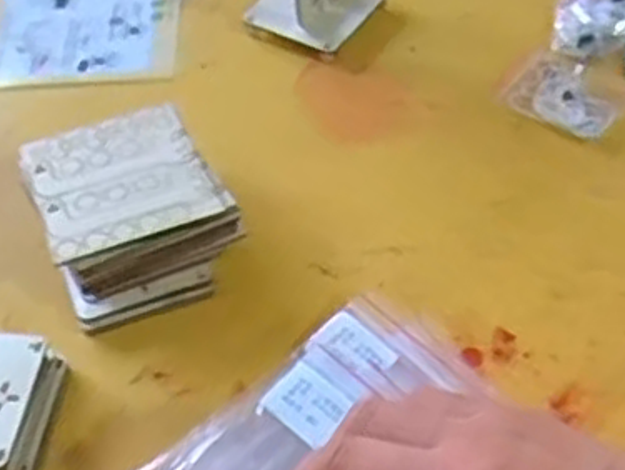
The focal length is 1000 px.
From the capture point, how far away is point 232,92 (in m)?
0.65

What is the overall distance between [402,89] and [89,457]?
0.31 metres

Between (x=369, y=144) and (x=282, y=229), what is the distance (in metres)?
0.09

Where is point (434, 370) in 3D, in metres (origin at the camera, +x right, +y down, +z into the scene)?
(0.060, 0.067, 0.488)

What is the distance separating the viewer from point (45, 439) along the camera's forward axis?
1.578 ft

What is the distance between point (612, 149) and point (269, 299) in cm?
22.2

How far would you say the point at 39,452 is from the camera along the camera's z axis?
0.47 metres

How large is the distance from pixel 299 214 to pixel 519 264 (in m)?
0.13

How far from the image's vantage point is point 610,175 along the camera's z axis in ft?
1.89

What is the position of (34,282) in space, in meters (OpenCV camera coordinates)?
(-0.154, 0.026, 0.551)

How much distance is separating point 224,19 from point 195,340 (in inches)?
10.75

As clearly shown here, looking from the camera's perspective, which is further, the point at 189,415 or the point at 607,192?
the point at 607,192

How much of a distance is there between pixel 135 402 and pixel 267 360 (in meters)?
0.07

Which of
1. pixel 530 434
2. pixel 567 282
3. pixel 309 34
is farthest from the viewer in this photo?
pixel 309 34

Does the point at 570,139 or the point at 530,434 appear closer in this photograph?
the point at 530,434

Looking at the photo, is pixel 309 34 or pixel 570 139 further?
pixel 309 34

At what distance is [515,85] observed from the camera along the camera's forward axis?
64.3 centimetres

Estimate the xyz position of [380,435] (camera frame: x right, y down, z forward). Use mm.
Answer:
(23, 69, 339)

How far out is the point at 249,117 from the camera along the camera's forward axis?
637 mm

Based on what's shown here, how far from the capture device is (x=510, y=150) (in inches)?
23.38

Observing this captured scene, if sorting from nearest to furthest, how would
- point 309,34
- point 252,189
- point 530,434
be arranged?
point 530,434 → point 252,189 → point 309,34

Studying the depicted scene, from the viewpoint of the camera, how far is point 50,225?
517 millimetres

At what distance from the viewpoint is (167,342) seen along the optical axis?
52.1 centimetres
